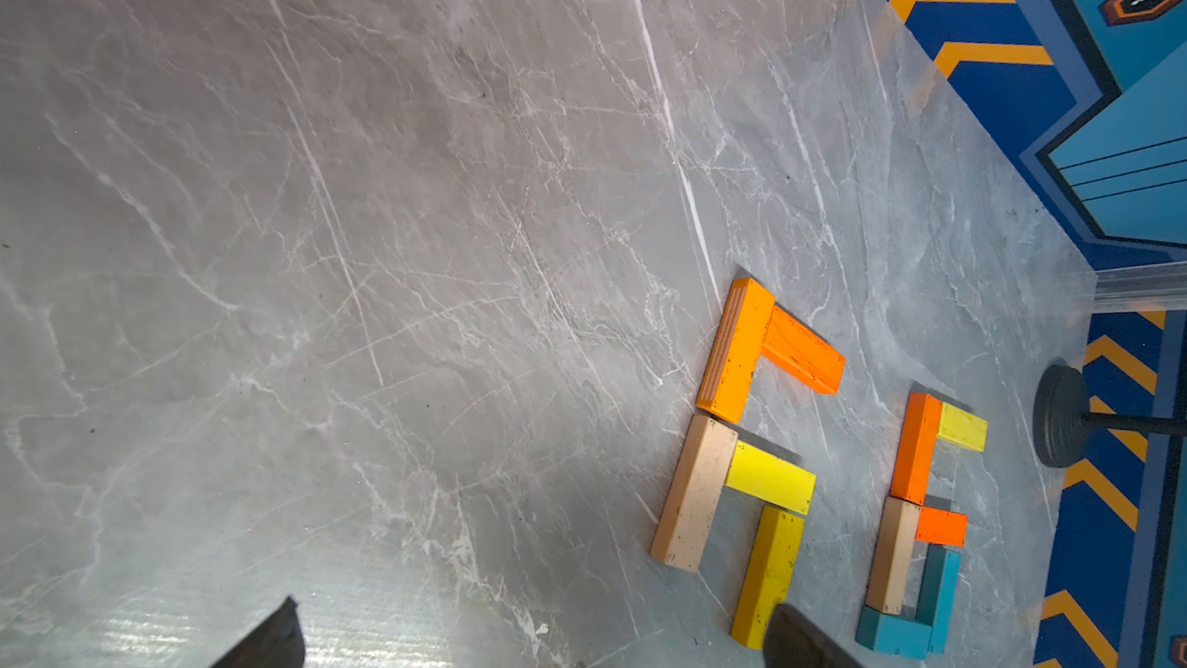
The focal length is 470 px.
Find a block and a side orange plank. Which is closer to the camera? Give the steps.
Block: at (775, 550), depth ≈ 32.6 cm
Side orange plank: at (923, 405), depth ≈ 40.7 cm
Depths: 32.6 < 40.7
Closer to the camera: block
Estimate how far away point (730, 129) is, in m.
0.312
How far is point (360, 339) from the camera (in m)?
0.213
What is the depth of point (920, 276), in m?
0.421
